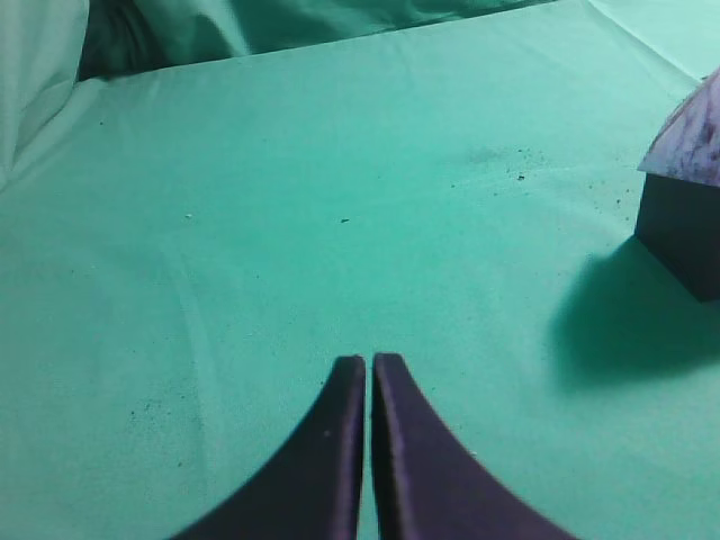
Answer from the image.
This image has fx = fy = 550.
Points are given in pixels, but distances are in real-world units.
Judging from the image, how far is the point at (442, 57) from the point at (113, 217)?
About 35.4 centimetres
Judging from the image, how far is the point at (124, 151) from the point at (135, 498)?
About 35.1 centimetres
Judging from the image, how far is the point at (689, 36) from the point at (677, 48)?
About 3.1 centimetres
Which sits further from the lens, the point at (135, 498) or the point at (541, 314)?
The point at (541, 314)
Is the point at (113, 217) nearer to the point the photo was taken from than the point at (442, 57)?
Yes
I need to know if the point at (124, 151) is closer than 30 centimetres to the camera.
No
